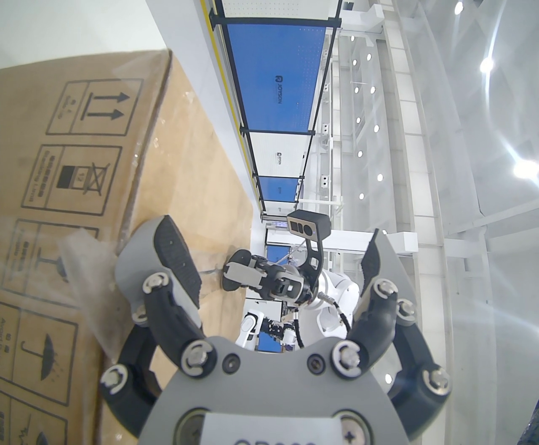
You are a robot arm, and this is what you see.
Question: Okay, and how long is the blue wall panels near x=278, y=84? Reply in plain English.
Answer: 128 cm or so.

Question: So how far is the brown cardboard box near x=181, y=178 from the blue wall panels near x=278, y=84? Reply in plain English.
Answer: Estimated: 270 cm.

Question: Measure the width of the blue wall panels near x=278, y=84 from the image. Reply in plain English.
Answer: Looks like 89 cm.

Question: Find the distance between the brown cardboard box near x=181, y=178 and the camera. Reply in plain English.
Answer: Somewhere near 12 cm.

